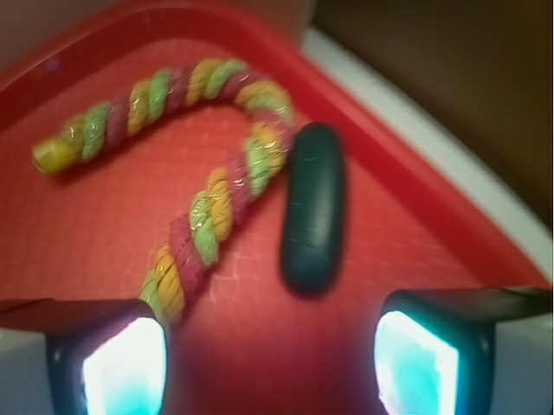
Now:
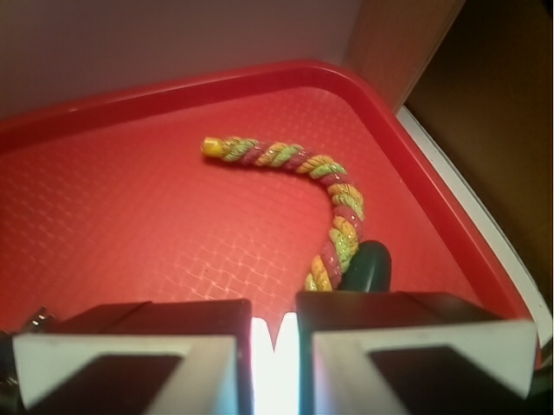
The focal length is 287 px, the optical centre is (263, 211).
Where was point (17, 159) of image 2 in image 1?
out of view
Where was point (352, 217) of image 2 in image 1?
moved
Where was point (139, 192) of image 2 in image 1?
out of view
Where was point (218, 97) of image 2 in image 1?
[13, 116]
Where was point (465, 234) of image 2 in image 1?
[457, 213]
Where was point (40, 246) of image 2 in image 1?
out of view
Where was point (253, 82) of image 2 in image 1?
[59, 68]
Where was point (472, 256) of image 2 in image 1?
[472, 241]
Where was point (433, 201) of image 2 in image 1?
[397, 172]
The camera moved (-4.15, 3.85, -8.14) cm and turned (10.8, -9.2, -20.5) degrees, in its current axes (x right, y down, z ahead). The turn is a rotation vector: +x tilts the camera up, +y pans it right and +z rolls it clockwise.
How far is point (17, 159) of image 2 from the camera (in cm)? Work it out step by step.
In image 1: out of view, so can't triangulate
Depth ≈ 18.8 cm
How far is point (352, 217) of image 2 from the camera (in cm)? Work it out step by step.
In image 1: it moved, so can't triangulate
Depth ≈ 18.3 cm
